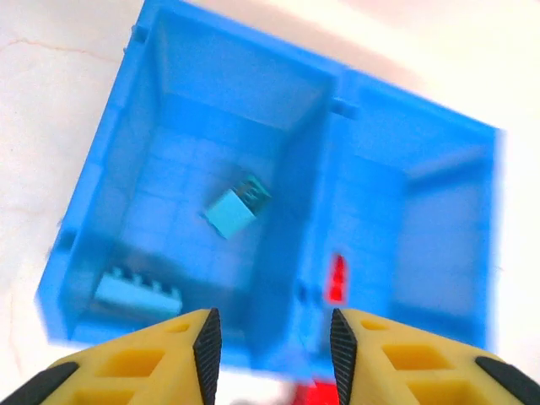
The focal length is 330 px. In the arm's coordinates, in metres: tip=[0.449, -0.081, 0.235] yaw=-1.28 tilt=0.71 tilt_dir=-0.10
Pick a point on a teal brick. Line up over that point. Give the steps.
Teal brick: pixel (237, 212)
Spot straight below the gripper: (201, 286)
Gap right in the picture ≈ 0.025 m
Gap up in the picture ≈ 0.063 m
Picture right, in the arm's axes = (cos(yaw), sin(yaw)) = (cos(-1.28), sin(-1.28)) = (0.287, -0.958)
Picture up, in the arm's axes = (-sin(yaw), cos(yaw)) = (0.958, 0.287)
Move = gap right * picture right + gap up * picture up = 0.025 * (0.287, -0.958) + 0.063 * (0.958, 0.287) = (0.068, -0.006) m
Target = tip + move = (0.449, -0.081) + (0.068, -0.006) = (0.517, -0.087) m
Distance to move = sqrt(0.068^2 + (-0.006)^2) = 0.068 m
Already lined up (within 0.02 m)? 0.068 >= 0.02, so no
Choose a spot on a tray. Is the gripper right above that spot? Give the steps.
Tray: pixel (119, 161)
Spot straight below the gripper: (201, 286)
Gap right in the picture ≈ -0.065 m
Gap up in the picture ≈ 0.088 m
Picture right, in the arm's axes = (cos(yaw), sin(yaw)) = (cos(-1.28), sin(-1.28)) = (0.287, -0.958)
Picture up, in the arm's axes = (-sin(yaw), cos(yaw)) = (0.958, 0.287)
Move = gap right * picture right + gap up * picture up = -0.065 * (0.287, -0.958) + 0.088 * (0.958, 0.287) = (0.066, 0.088) m
Target = tip + move = (0.449, -0.081) + (0.066, 0.088) = (0.515, 0.007) m
Distance to move = sqrt(0.066^2 + 0.088^2) = 0.110 m
Lined up (within 0.02 m)? 0.110 >= 0.02, so no
